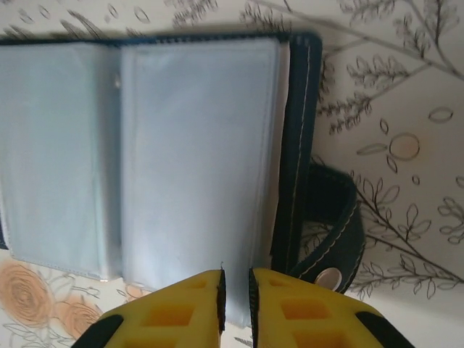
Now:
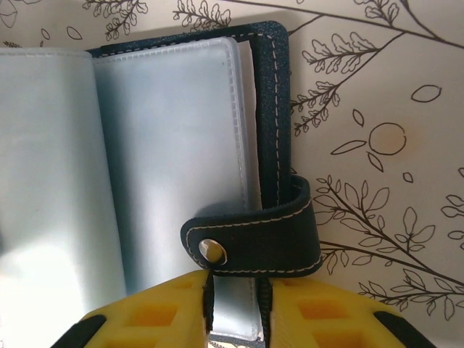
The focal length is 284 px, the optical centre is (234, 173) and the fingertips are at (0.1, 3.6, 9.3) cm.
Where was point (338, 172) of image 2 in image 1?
[360, 169]
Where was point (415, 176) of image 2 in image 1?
[421, 179]
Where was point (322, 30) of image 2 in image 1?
[367, 51]
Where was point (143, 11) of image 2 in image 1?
[213, 8]
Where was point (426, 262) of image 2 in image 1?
[419, 250]
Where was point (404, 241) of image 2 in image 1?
[405, 231]
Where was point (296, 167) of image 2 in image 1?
[325, 160]
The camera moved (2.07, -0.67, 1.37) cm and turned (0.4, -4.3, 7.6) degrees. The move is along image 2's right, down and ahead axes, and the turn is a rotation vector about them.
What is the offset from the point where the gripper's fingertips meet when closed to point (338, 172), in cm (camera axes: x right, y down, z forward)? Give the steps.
In image 1: (360, 169)
Lens distortion: small
With the camera's turn undone = (360, 169) rotated by (-0.4, 4.3, -7.6) degrees = (385, 152)
Shift in x = 385 - 338 = 47 px
Pixels from centre = 385 - 234 = 151 px
Depth = (focal length × move right - pixels from centre × move ahead) / shift = (284 × 2.07 - 151 × 1.37) / 47 = (587.88 - 206.87) / 47 = 381.01 / 47 = 8.1 cm
Right of the camera = (x - centre x) × depth / focal length = (338 - 234) × 8.1 / 284 = 3.0 cm
Down from the camera = (y - centre y) × depth / focal length = (172 - 173) × 8.1 / 284 = 0.0 cm
Offset = (right, down, depth) - fingertips = (3.0, 0.0, 8.1) - (0.1, 3.6, 9.3) = (2.9, -3.6, -1.2) cm
Would the fingertips close on that exact spot? no
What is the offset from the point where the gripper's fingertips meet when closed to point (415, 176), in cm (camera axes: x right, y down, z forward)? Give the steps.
In image 1: (421, 179)
Lens distortion: small
With the camera's turn undone = (421, 179) rotated by (-0.4, 4.3, -7.6) degrees = (452, 154)
Shift in x = 452 - 415 = 37 px
Pixels from centre = 452 - 234 = 218 px
Depth = (focal length × move right - pixels from centre × move ahead) / shift = (284 × 2.07 - 218 × 1.37) / 37 = (587.88 - 298.66) / 37 = 289.22 / 37 = 7.8 cm
Right of the camera = (x - centre x) × depth / focal length = (415 - 234) × 7.8 / 284 = 5.0 cm
Down from the camera = (y - centre y) × depth / focal length = (176 - 173) × 7.8 / 284 = 0.1 cm
Offset = (right, down, depth) - fingertips = (5.0, 0.1, 7.8) - (0.1, 3.6, 9.3) = (4.9, -3.5, -1.5) cm
Would the fingertips close on that exact spot? no
